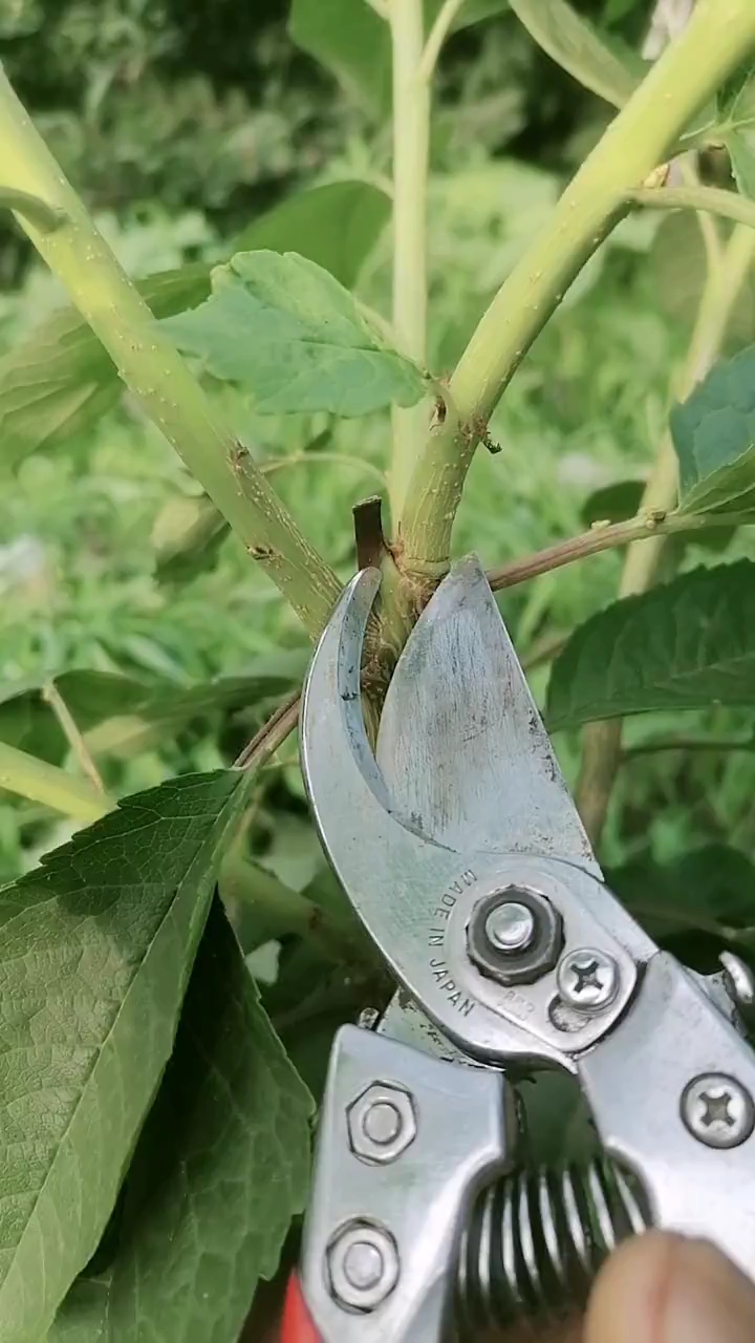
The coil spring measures 1.5 centimetres across.
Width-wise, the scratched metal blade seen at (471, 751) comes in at 2.0 centimetres.
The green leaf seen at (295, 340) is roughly 1.6 centimetres across.
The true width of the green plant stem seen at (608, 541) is 0.3 centimetres.
